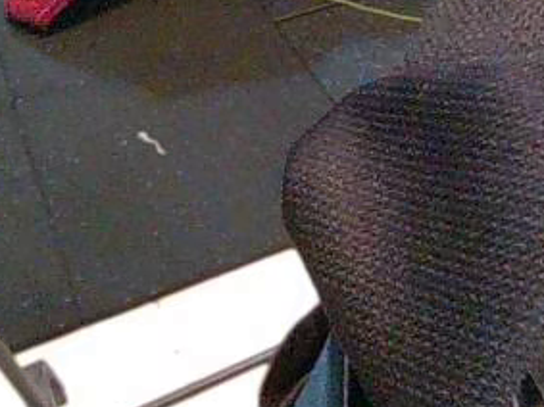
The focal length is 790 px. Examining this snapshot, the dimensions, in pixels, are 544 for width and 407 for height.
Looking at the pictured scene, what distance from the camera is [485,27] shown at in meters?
0.084

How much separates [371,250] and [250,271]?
91.9 centimetres

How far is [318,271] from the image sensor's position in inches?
3.12

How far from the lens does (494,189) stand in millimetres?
69

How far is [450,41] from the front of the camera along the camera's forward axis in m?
0.085

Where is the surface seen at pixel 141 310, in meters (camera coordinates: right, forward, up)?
(-0.156, 0.959, -0.128)

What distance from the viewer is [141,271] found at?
1.003 meters

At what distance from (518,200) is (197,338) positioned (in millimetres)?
882

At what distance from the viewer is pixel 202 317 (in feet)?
3.113

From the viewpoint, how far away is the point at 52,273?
1.008m

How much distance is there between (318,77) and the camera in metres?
1.227

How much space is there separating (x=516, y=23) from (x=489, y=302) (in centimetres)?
3.4

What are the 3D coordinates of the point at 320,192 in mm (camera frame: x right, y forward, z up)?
(5, 81, 1)

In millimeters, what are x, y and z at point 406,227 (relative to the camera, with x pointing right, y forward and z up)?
(13, 73, -2)

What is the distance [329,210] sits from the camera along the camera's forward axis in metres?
0.079
